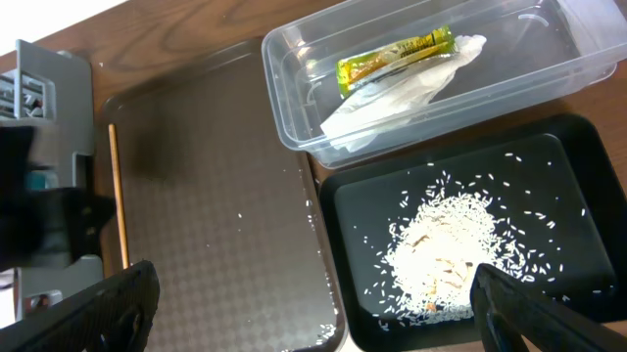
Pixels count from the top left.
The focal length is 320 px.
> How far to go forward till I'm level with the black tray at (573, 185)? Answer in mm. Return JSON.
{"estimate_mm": 217}
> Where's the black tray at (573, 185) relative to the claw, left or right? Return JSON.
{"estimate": "right"}
